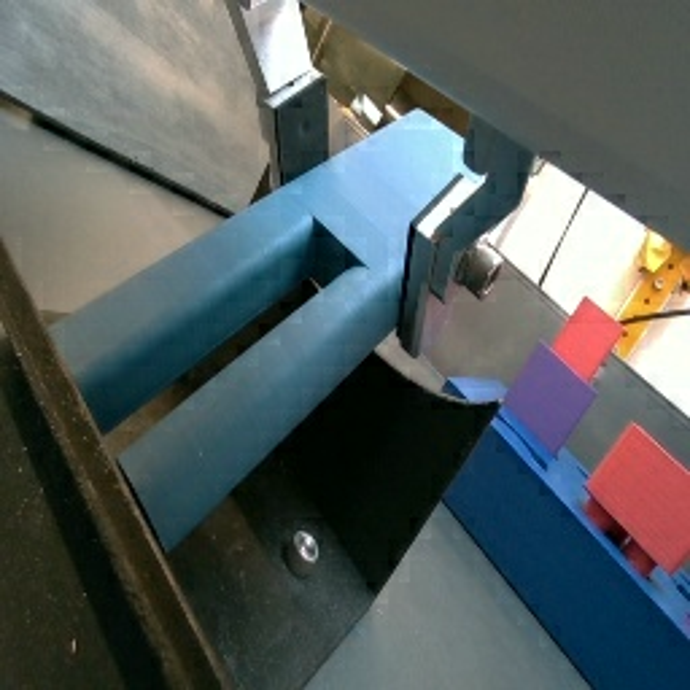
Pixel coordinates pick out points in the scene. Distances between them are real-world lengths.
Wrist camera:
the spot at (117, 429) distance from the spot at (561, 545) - 23.4 cm
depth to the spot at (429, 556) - 21.2 cm
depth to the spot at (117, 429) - 12.5 cm
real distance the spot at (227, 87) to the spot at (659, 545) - 44.4 cm
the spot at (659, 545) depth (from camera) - 23.5 cm
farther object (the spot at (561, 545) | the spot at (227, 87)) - The spot at (227, 87)
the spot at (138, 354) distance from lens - 9.6 cm
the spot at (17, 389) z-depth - 12.1 cm
